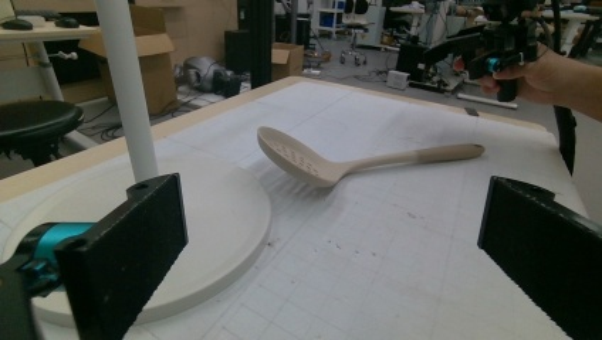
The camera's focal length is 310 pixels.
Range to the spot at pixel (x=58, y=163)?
35.8 centimeters
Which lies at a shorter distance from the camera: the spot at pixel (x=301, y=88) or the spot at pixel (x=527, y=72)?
The spot at pixel (x=527, y=72)
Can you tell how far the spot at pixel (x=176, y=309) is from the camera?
20.1 centimeters
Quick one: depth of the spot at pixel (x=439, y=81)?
298.7 centimeters
